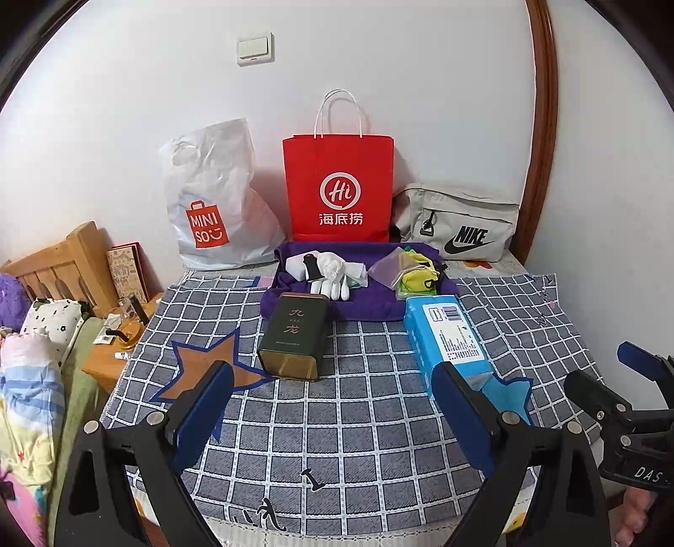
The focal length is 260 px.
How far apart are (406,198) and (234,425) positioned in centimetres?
57.6

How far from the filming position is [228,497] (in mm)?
208

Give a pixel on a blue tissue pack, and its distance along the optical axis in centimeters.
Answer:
(451, 337), 33.3 centimeters

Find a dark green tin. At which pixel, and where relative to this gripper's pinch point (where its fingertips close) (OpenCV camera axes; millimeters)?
(295, 333), offset (-49, 19, 209)

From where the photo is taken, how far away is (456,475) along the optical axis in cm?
22.9

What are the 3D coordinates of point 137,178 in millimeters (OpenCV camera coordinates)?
(-584, -343, 554)

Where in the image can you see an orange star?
[207,366]

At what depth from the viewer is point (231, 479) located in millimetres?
230

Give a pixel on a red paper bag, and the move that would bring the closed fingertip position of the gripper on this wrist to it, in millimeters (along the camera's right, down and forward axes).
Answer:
(339, 189), offset (15, -252, 388)

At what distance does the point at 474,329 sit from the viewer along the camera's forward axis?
41.9 cm

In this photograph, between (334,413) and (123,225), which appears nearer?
(334,413)

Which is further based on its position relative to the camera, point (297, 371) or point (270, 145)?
point (270, 145)

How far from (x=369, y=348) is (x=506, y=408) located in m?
0.238

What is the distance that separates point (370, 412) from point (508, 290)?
1.449 ft

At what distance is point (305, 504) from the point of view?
0.701 ft

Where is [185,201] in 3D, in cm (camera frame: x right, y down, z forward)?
(-29.6, -18.4, 43.7)

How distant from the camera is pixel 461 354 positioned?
310mm

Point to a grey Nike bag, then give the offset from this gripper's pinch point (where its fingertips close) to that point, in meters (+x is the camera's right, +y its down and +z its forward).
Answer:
(461, 229), offset (0.306, -0.183, 0.417)

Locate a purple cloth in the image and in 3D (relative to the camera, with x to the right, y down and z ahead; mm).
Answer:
(367,305), at (56, 22, 423)

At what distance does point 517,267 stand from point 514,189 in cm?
26.1

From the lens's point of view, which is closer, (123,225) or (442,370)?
(442,370)

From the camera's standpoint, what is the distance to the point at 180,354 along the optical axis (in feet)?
1.218

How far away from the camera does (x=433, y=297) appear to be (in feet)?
1.305
